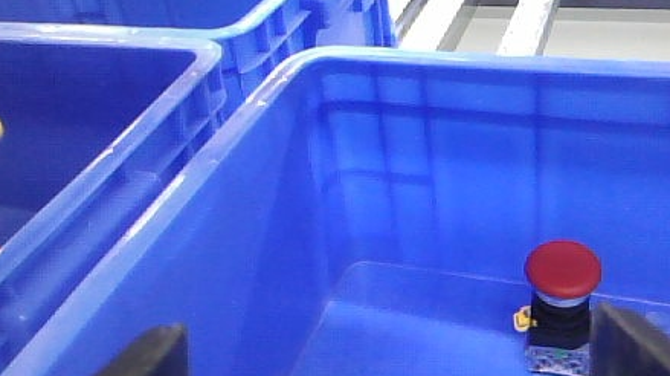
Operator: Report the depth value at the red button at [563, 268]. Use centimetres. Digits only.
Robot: 37.6
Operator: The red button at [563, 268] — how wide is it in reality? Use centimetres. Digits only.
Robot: 3.6
